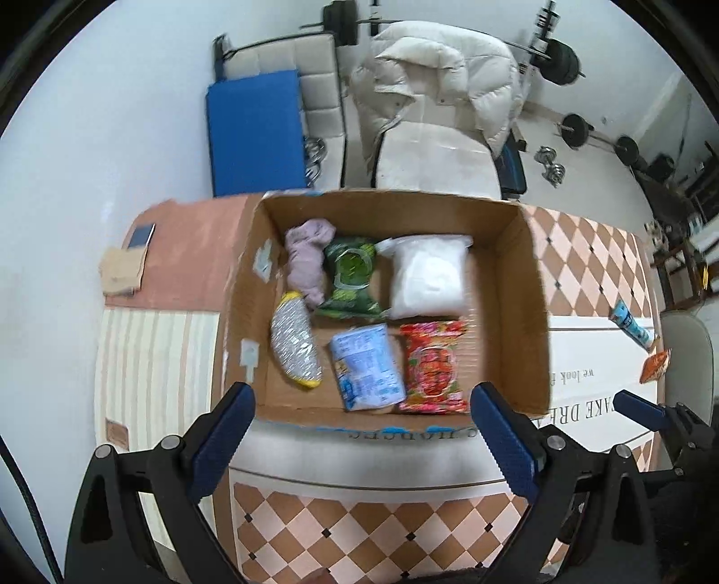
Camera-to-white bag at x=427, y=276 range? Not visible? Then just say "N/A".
31.2 centimetres
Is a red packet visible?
Yes
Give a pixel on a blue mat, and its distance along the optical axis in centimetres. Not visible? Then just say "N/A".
x=254, y=130, 66.1 centimetres
